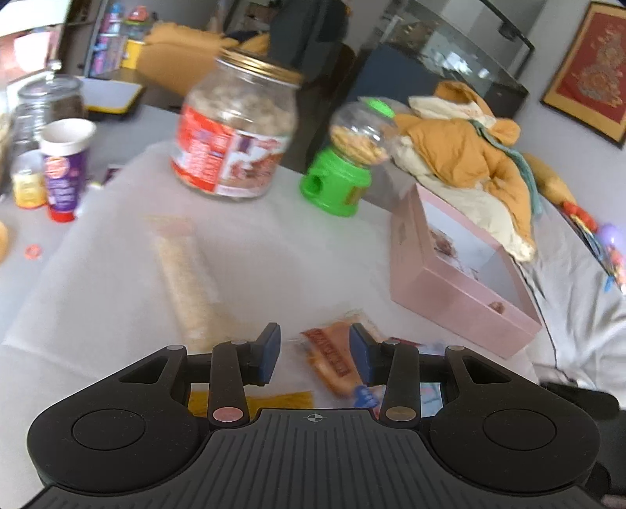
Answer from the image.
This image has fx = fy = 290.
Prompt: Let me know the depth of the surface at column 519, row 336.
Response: 27.9 cm

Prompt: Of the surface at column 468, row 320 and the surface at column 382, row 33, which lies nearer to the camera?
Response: the surface at column 468, row 320

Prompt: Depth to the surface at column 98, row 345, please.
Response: 12.9 cm

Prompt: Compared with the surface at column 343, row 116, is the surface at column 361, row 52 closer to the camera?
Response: no

